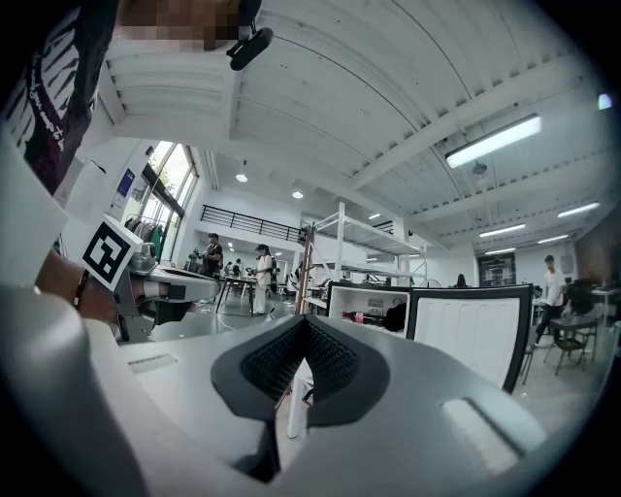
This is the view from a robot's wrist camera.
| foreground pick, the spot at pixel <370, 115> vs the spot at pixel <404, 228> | spot at pixel <370, 115> |
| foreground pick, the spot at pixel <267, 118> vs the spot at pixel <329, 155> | spot at pixel <267, 118> |
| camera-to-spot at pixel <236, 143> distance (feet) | 5.0 |
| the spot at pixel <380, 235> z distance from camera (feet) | 5.4 |
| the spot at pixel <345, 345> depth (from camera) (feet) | 0.2 |
